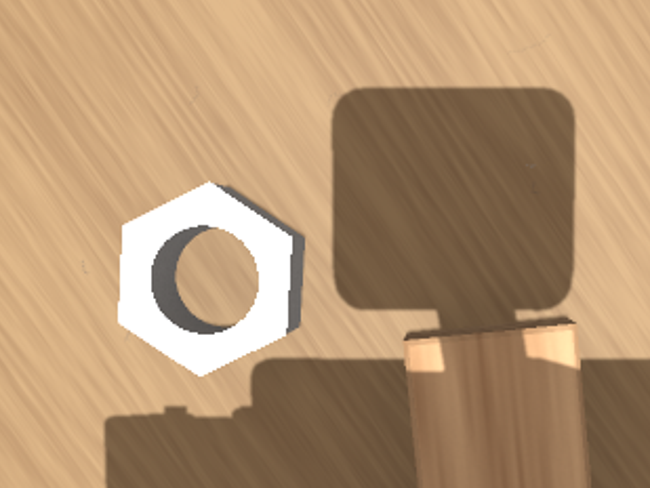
Measure the straight-line distance from the block at (503, 472) to the nut at (163, 301). Roughly is fine. -> around 74 millimeters
Length of the straight line joining pixel (76, 400) and pixel (224, 221)? Roughly is fine. -> around 54 millimeters
Depth of pixel (224, 221) from the viewer? Roughly is fine. -> around 187 millimeters
